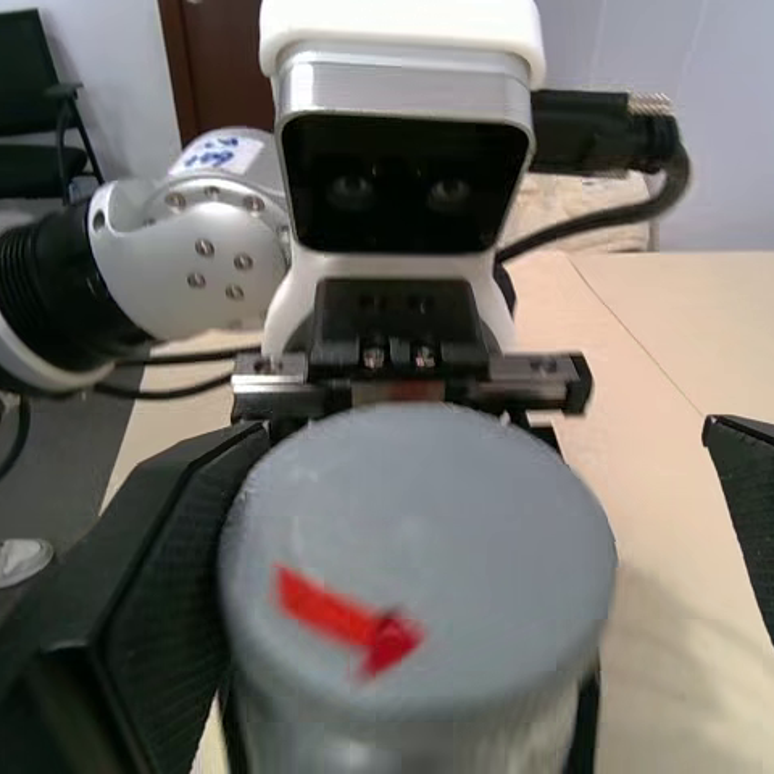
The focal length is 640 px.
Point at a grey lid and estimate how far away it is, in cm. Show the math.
Pixel: (432, 511)
Edge pixels: (221, 566), (614, 557)
Apparent size = √((614 - 221)² + (566 - 557)²) = 393 px
Physical size ≈ 4.8 cm
Depth = focal length × physical size / apparent size = 640 × 4.8 / 393 = 7.8 cm
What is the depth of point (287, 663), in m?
0.07
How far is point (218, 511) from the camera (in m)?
0.08
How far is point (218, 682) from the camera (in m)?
0.07
